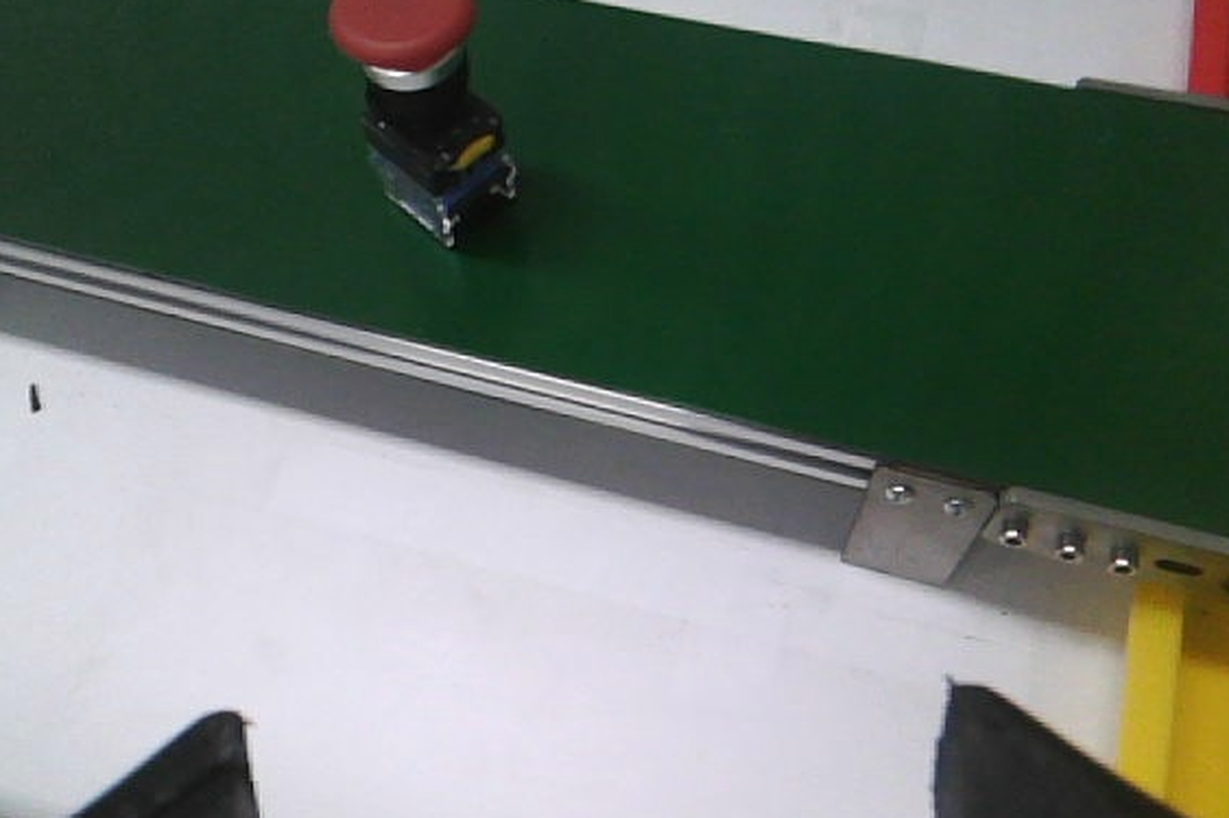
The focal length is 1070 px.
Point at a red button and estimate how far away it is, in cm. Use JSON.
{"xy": [404, 31], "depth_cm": 27.2}
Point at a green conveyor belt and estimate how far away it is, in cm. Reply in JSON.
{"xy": [1000, 282], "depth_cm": 31.7}
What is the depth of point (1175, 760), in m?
0.320
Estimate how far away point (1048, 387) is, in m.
0.301
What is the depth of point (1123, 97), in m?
0.344
